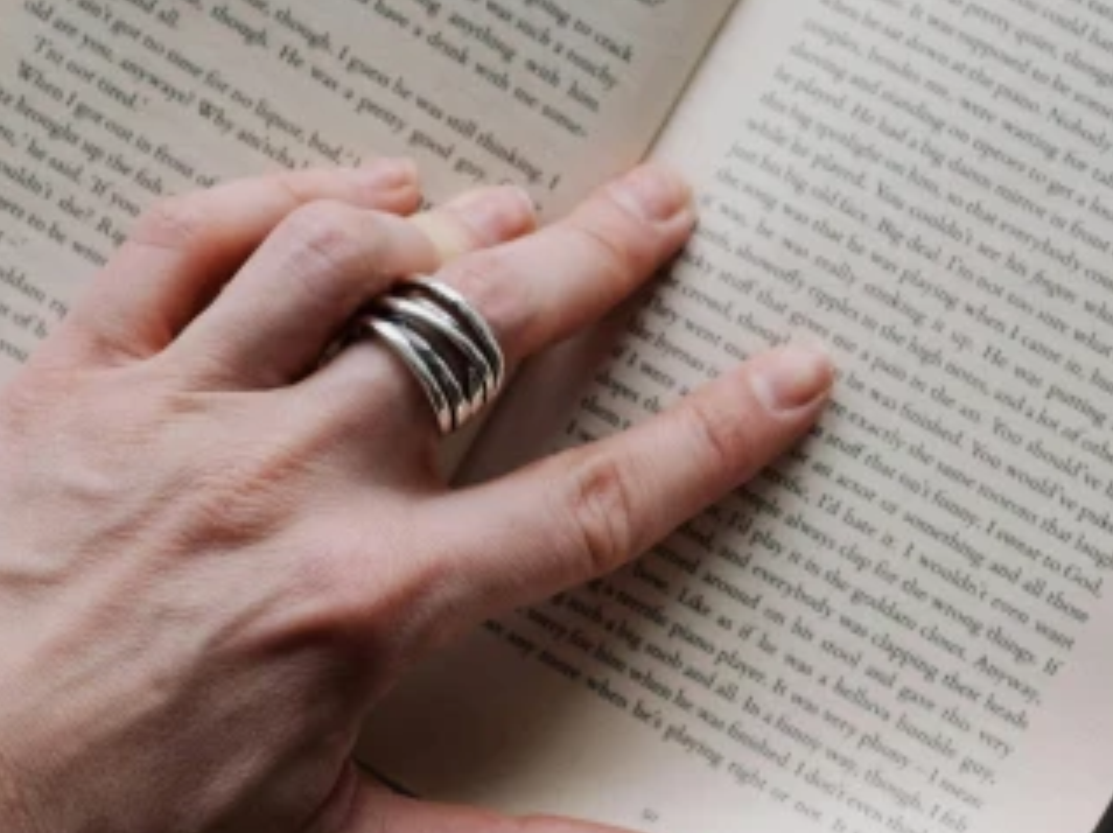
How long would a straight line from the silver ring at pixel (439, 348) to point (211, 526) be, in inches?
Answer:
1.7 inches
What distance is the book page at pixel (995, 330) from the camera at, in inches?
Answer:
17.8 inches
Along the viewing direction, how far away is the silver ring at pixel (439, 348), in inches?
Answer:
16.9 inches
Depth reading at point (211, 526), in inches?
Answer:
16.5 inches
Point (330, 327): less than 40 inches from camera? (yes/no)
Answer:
Yes
